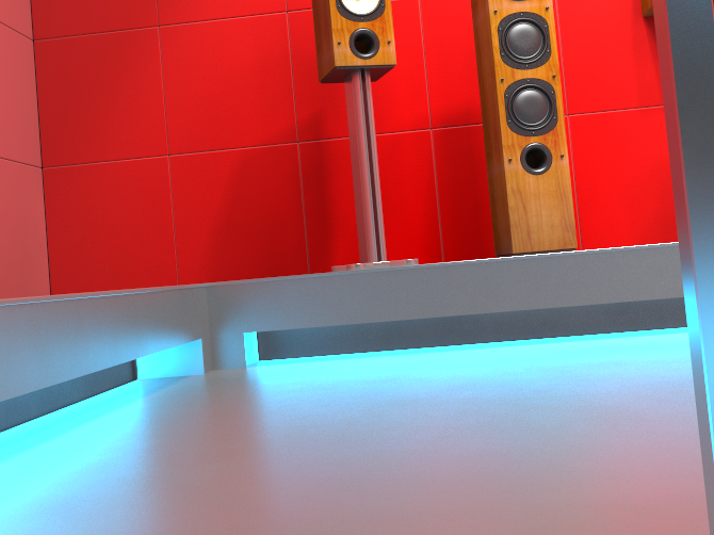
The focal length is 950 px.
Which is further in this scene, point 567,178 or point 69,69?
point 69,69

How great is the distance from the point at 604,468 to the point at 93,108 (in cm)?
293

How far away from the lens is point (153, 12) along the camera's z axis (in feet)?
11.7

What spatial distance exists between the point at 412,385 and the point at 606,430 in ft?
2.35

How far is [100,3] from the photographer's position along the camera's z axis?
11.8 feet

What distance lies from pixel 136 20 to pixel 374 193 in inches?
50.5

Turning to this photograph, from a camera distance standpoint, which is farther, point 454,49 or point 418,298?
point 454,49

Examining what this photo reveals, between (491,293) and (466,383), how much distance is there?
2.46 feet

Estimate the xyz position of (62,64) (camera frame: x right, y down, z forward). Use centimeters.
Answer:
(-114, -78, 360)

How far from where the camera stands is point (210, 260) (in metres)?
3.55

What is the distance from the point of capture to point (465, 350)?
2.71 metres

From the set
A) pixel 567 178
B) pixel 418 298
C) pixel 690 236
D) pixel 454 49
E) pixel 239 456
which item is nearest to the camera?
pixel 690 236

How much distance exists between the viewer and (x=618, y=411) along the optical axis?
1467 millimetres

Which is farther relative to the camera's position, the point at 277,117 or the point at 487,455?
the point at 277,117

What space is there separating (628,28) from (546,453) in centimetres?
259

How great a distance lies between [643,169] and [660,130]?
155 millimetres

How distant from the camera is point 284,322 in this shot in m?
2.73

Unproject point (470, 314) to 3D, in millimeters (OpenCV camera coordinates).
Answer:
(344, 143, 2888)

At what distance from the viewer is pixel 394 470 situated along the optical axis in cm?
118

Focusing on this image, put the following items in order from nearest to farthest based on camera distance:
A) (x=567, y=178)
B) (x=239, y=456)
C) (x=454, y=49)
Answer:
1. (x=239, y=456)
2. (x=567, y=178)
3. (x=454, y=49)

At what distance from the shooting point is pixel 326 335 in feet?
9.59

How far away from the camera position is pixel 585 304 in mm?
2663

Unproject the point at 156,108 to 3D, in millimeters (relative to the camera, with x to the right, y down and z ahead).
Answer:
(-767, -608, 3567)
